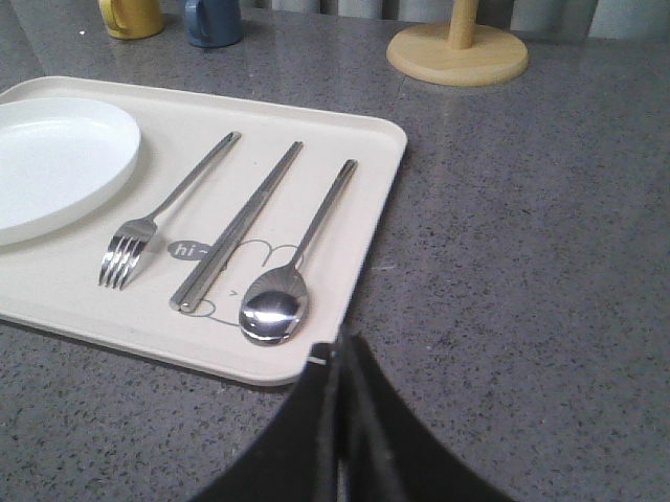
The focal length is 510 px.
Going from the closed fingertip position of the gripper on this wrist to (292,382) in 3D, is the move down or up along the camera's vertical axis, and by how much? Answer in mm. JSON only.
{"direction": "down", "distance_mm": 39}

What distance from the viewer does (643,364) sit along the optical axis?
0.266 meters

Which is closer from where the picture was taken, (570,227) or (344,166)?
(570,227)

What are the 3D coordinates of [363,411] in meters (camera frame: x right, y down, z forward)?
(0.005, 0.028, 0.082)

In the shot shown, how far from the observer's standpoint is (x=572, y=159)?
1.346 feet

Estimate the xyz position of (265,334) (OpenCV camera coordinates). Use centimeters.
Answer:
(-3.6, 5.1, 27.8)

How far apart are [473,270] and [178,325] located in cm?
17.8

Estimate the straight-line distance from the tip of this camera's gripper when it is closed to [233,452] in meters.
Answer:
0.143

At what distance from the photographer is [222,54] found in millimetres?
577

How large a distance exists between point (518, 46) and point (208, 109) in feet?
1.091

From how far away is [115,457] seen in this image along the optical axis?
23.4 centimetres

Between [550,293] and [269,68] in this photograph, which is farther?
[269,68]

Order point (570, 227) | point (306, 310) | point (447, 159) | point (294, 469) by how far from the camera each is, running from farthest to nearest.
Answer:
point (447, 159)
point (570, 227)
point (306, 310)
point (294, 469)

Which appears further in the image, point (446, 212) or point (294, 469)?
point (446, 212)

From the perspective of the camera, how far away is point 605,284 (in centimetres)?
30.8

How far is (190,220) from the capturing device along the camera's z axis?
0.359 m

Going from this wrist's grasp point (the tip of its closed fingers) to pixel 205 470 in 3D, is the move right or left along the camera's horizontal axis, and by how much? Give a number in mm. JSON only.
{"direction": "left", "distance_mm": 59}

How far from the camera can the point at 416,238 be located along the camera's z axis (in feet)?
1.121

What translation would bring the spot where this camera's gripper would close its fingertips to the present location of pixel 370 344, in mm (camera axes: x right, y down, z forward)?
(18, 25, 162)

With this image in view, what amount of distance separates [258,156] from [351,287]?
0.172 meters

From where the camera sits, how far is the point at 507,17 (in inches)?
24.80

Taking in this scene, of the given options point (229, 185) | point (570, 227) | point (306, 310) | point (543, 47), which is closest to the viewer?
point (306, 310)

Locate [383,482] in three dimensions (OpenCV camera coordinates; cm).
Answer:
(0.6, 3.0, 6.4)

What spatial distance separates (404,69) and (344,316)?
1.093 feet

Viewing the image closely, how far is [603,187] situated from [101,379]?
1.166ft

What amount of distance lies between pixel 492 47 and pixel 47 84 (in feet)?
1.489

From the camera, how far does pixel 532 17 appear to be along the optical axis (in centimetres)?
61.7
